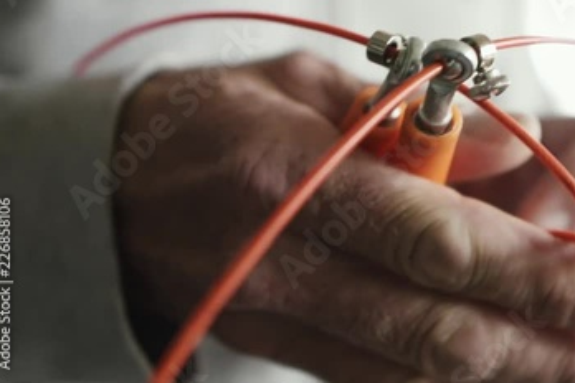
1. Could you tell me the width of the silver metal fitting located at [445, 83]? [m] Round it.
0.01 m.
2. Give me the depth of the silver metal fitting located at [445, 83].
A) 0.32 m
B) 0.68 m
A) 0.32 m
